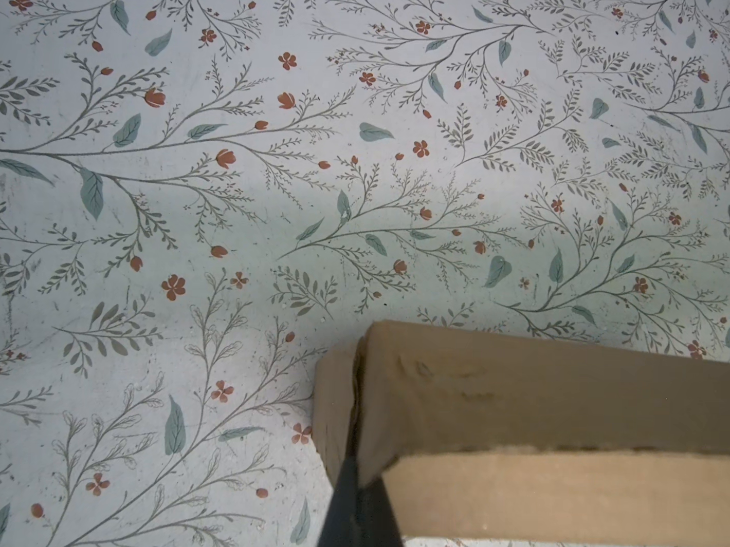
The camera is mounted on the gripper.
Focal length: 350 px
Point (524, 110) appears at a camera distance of 14.2 inches.
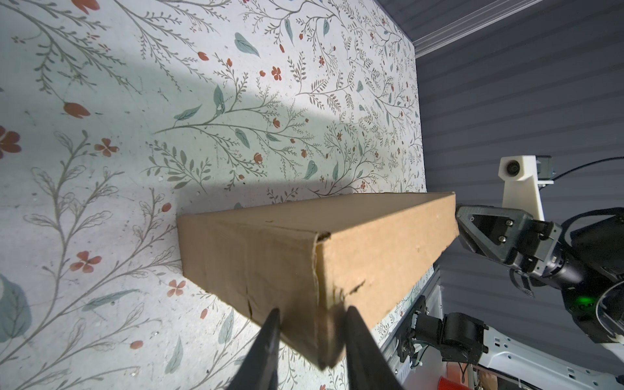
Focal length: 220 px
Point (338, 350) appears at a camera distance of 3.4 inches.
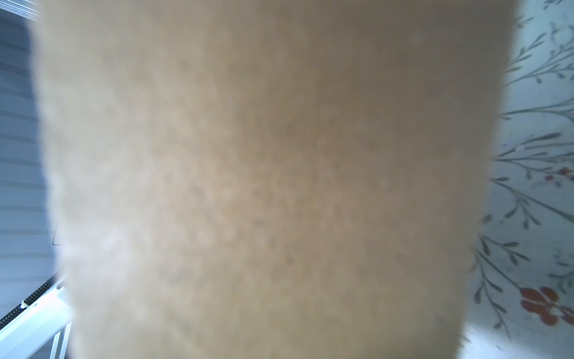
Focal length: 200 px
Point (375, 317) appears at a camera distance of 2.5 inches.
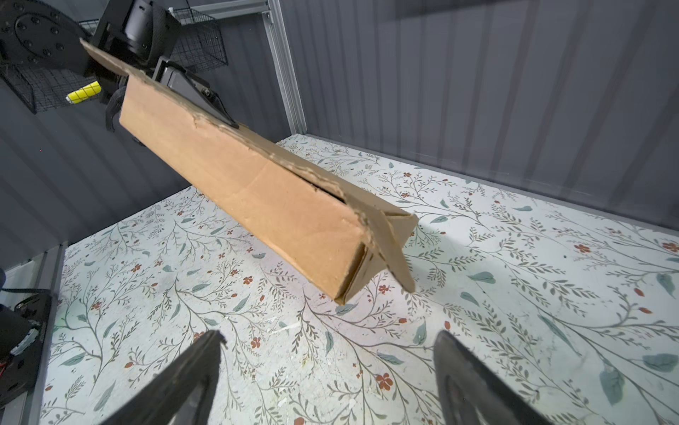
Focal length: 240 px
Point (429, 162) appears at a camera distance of 23.3 inches.
